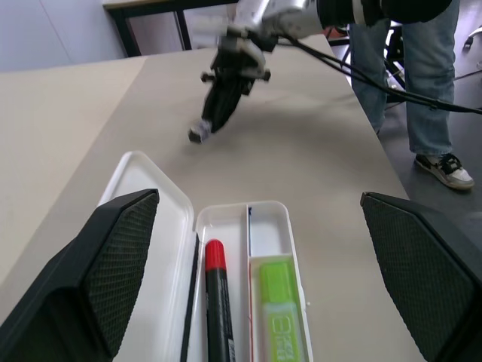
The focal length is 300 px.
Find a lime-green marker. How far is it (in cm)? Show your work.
Pixel: (283, 342)
Edge pixels: (263, 313), (297, 311)
Apparent size = √((297 − 263)² + (313 − 311)²) = 34 px
Real size ≈ 2.3 cm
Depth = focal length × real size / apparent size = 300 × 2.3 / 34 = 20.3 cm
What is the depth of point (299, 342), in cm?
18.8
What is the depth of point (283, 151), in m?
0.357
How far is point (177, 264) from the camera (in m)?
0.244
